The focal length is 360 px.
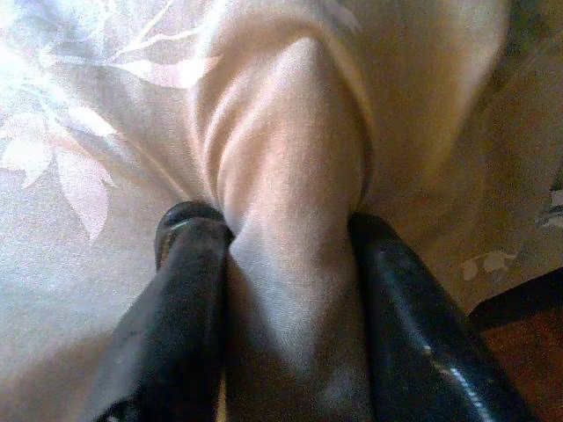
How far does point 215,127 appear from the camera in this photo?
78 mm

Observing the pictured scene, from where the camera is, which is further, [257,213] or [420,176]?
[420,176]

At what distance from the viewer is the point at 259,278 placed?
0.223 ft

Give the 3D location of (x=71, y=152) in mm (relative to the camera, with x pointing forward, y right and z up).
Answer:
(99, -59, 15)

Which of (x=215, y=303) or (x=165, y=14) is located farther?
(x=165, y=14)

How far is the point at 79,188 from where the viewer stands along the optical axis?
0.323ft

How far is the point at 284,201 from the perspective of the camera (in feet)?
0.222

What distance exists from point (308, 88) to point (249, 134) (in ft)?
0.048

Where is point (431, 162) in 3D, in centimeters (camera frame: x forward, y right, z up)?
(10.0, 4.2, 1.3)

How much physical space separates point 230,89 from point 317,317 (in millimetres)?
49

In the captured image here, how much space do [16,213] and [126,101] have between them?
4.5cm

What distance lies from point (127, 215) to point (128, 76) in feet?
0.120

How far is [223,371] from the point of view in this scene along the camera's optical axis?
6.8 cm

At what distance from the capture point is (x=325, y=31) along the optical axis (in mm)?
69

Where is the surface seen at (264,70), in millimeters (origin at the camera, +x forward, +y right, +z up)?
(71, -3, 27)

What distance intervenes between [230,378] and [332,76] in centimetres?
6.2

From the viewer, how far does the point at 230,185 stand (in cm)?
7.7

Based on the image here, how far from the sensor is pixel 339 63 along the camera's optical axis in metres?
0.070

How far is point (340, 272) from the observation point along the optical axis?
6.7cm

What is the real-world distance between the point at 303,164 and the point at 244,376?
0.136ft
